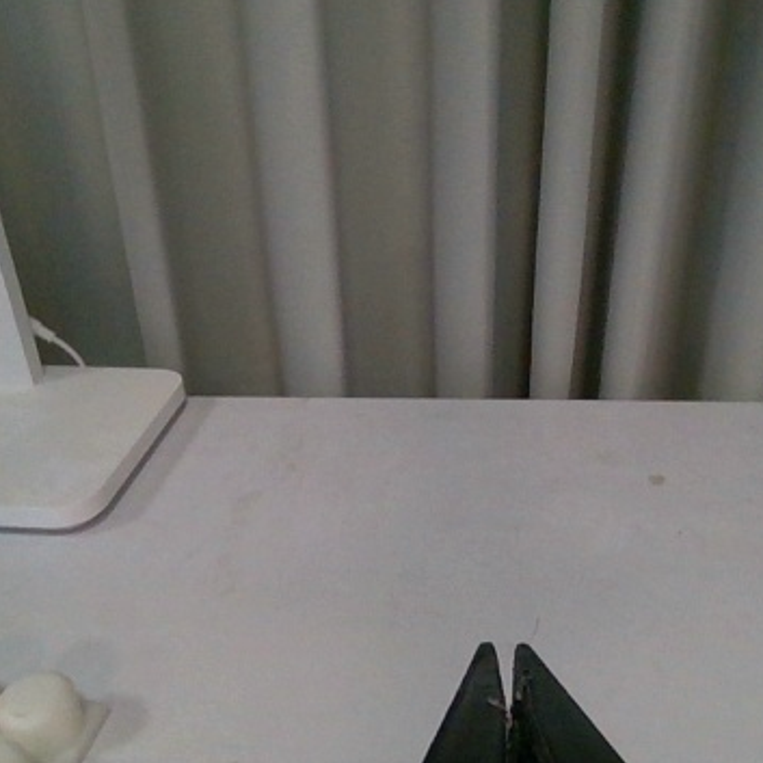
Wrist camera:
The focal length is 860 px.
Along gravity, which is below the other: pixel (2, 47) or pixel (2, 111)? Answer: pixel (2, 111)
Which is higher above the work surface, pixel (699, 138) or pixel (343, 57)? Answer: pixel (343, 57)
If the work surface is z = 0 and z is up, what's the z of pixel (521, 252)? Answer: 86 millimeters
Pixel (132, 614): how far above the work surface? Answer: 0 millimeters
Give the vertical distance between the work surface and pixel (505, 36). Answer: 208 millimeters
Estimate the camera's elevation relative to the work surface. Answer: 239 millimeters
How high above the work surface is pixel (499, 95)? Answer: 178 millimeters
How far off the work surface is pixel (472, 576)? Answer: 0 millimeters
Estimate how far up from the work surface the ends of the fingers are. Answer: 169 millimeters
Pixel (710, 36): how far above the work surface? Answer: 207 millimeters
